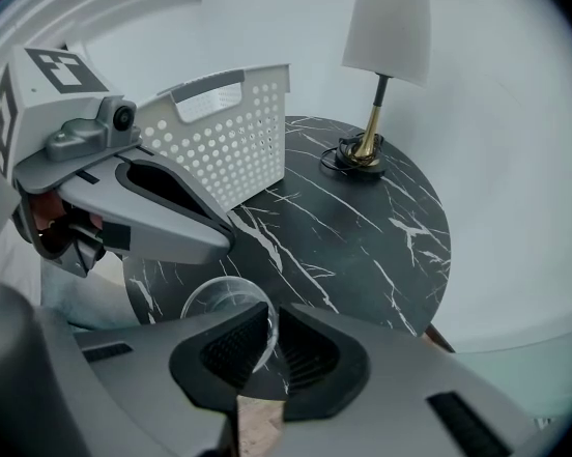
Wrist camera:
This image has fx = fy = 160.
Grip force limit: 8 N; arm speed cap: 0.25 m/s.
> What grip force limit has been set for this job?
The grip force limit is 8 N.
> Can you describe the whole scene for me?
A round black table with white veining stands against a pale wall, holding a white perforated basket, a lamp with a light shade and a clear round container. Dark-tipped gripper jaws fill the foreground, and another gripper-like device with a black-and-white marker and a small camera is on the left.
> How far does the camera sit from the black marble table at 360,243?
24.1 cm
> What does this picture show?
A gripper's jaws reach toward a clear, round container on a dark marble-patterned table that also holds a white basket and a lamp.
